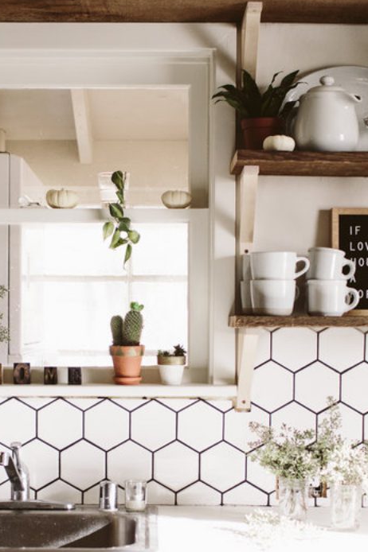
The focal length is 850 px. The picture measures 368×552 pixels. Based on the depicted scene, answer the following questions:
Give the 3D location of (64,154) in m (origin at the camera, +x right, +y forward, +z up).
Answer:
(-0.33, 2.41, 0.33)

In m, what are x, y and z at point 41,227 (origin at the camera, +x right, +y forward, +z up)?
(-0.40, 2.40, 0.13)

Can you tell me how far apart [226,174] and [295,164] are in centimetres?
26

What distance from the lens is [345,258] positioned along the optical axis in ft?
7.59

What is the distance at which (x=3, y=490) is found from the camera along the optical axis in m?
2.30

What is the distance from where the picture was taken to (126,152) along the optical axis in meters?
2.42

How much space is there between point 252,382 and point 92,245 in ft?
1.92

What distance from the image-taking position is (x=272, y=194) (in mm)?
2369

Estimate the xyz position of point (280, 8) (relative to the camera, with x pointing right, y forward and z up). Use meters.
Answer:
(0.24, 2.27, 0.68)

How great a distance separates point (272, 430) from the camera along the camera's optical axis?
2.27 m

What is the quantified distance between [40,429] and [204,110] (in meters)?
1.00

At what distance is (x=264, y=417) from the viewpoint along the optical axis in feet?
7.67

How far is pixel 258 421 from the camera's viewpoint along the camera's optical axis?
91.8 inches

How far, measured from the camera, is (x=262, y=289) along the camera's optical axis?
2.13 meters

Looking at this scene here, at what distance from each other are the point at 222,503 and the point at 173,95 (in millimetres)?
1147

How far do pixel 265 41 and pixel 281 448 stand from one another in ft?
3.63

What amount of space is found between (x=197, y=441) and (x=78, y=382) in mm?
367

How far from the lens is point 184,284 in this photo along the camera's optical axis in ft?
7.91
